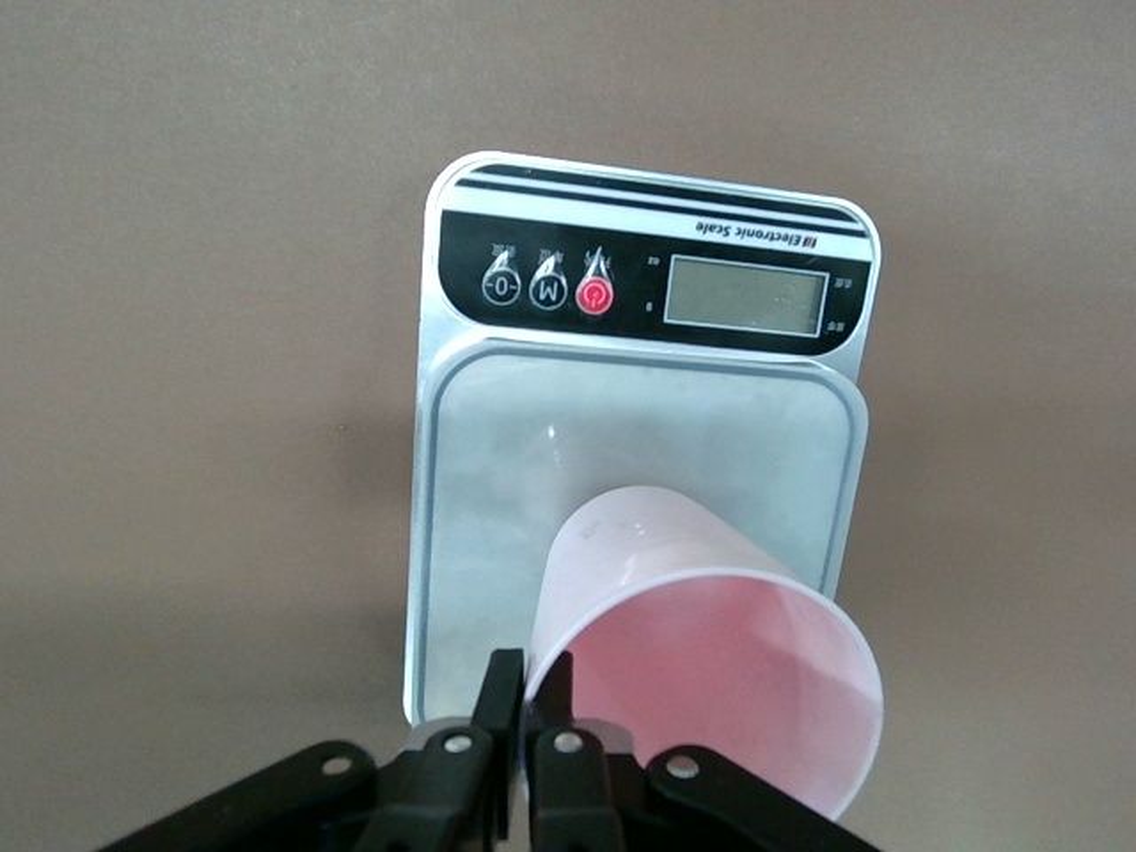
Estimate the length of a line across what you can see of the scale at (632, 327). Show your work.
Real span ≈ 14.5 cm
Edges: (416, 436), (861, 455)
Apparent span = sqrt((861 - 416)^2 + (455 - 436)^2) = 445 px
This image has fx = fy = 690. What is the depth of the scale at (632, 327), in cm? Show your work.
Depth = focal length * real span / apparent span = 690 * 14.5 / 445 = 22.5 cm
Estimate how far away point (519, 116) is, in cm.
21.7
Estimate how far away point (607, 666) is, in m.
0.204
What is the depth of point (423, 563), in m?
0.221
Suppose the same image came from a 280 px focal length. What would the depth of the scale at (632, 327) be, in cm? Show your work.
Depth = focal length * real span / apparent span = 280 * 14.5 / 445 = 9.1 cm
